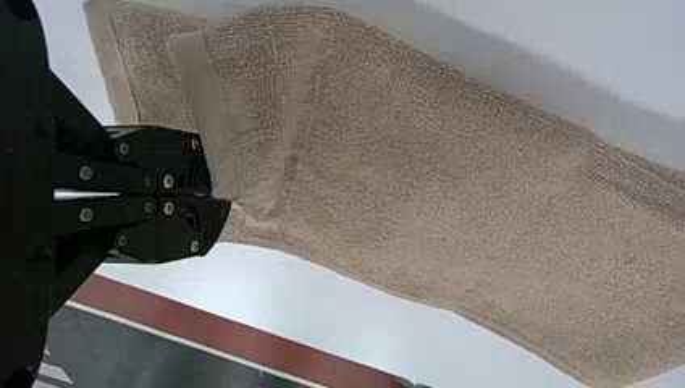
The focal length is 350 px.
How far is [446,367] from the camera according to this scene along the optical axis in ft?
1.257

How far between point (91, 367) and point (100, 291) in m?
1.960

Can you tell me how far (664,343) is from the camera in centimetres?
28.5

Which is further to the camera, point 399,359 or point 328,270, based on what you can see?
point 399,359

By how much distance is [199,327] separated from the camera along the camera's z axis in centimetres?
245.6

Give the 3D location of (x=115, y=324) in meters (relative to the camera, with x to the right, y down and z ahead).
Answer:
(-1.843, 1.045, 2.758)

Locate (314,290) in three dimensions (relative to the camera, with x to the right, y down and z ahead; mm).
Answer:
(-32, 94, 336)

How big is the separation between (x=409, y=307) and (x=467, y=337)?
6.7cm

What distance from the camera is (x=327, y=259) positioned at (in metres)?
0.301

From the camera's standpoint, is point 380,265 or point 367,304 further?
point 367,304

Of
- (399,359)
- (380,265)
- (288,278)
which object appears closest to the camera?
(380,265)

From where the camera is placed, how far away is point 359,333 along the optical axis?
0.372 metres

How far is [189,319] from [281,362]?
0.734m

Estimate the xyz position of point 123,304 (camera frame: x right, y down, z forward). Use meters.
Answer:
(-1.597, 0.800, 2.478)

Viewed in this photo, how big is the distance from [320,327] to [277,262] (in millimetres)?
109

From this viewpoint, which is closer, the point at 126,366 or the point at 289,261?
the point at 289,261

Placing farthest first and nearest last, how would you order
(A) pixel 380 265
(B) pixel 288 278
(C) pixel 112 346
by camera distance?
(C) pixel 112 346 → (B) pixel 288 278 → (A) pixel 380 265

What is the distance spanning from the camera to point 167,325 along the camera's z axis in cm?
255.8

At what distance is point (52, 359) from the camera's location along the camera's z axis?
377.3 centimetres

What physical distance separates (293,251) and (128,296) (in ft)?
8.599

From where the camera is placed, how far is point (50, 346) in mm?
3460

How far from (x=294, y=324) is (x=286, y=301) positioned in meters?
0.045

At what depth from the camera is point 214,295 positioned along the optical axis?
0.380 meters
